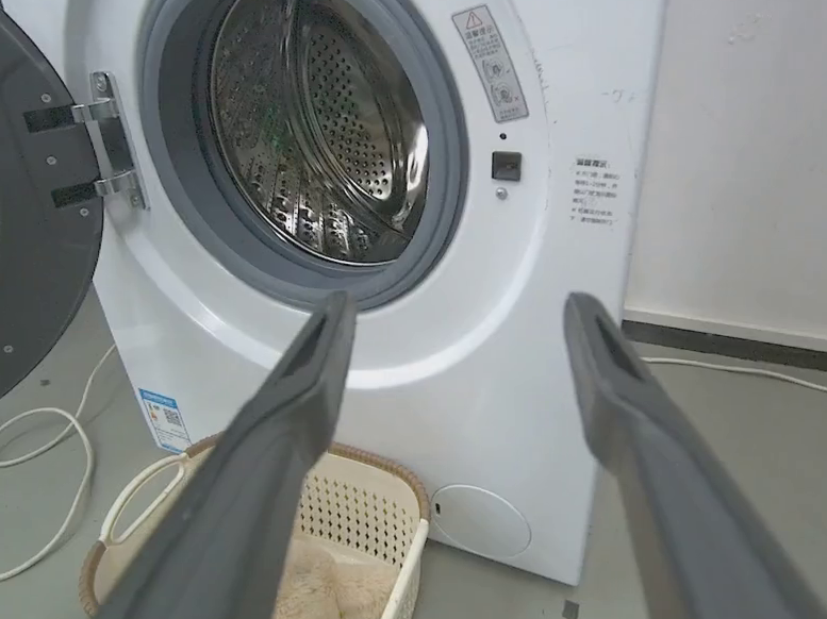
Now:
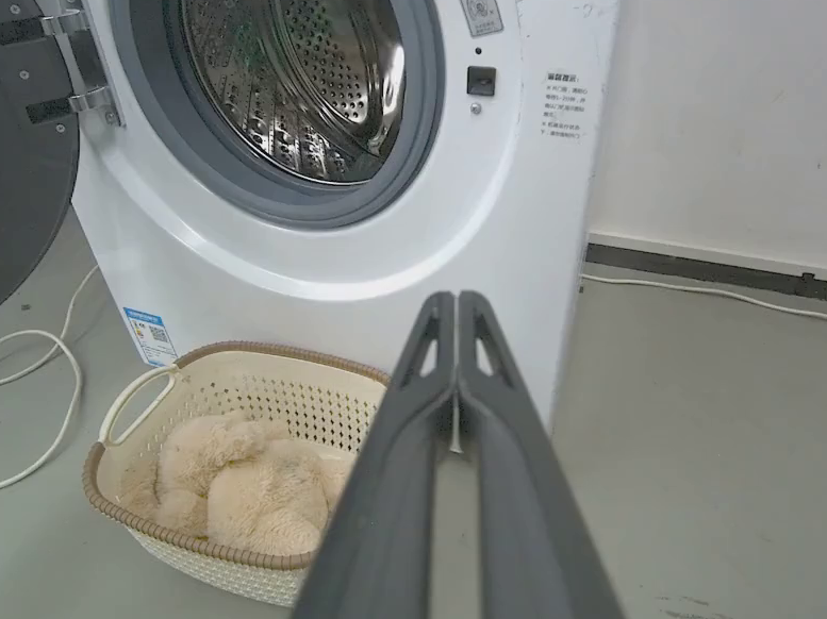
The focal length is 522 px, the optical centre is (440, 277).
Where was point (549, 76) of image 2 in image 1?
[578, 161]
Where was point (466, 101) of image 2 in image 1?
[491, 186]
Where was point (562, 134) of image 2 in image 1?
[593, 220]
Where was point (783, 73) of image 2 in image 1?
[817, 146]
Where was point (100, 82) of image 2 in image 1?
[127, 166]
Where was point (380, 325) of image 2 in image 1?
[401, 415]
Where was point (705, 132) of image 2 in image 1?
[738, 206]
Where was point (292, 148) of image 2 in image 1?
[315, 225]
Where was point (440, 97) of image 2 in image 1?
[464, 180]
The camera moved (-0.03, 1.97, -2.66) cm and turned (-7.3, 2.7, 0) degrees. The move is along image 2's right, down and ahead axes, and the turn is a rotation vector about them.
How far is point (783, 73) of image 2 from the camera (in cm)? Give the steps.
Same point in image 1: (817, 146)
Lens distortion: too large to triangulate
Depth: about 76.4 cm
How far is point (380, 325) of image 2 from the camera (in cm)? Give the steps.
Same point in image 1: (401, 415)
Lens distortion: small
Corrected for the turn = (401, 415) rotated by (7.3, -2.7, 0) degrees = (377, 346)
Shift in y = 346 - 325 = 21 px
Pixels from centre = 346 - 277 = 69 px
Depth = (focal length * move down - pixels from centre * move ahead) / shift = (522 * 1.97 - 69 * (-2.66)) / 21 = (1028.34 - (-183.54)) / 21 = 1211.88 / 21 = 57.7 cm
